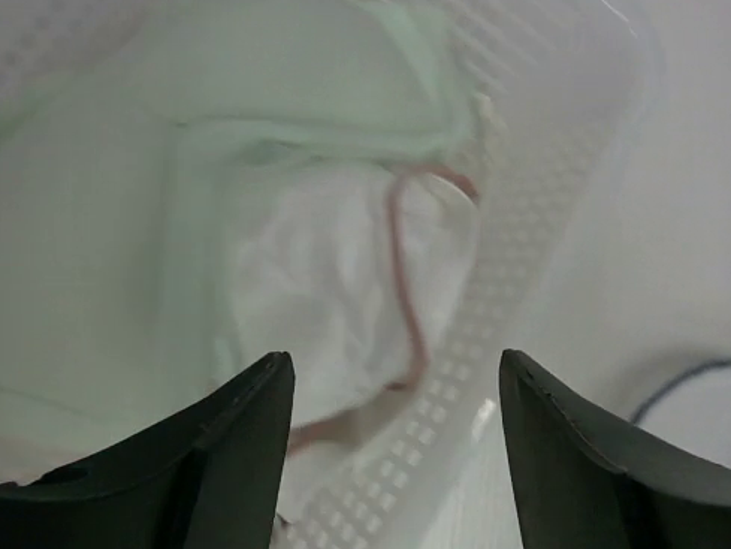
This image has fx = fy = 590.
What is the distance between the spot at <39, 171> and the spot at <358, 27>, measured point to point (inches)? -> Around 6.2 inches.
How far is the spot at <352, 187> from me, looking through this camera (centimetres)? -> Around 23.6 centimetres.
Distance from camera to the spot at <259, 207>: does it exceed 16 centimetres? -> Yes.
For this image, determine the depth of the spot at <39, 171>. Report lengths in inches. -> Around 9.1 inches.
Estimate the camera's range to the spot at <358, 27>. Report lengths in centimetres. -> Around 28.6 centimetres.
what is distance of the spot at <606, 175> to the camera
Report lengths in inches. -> Around 10.2 inches.
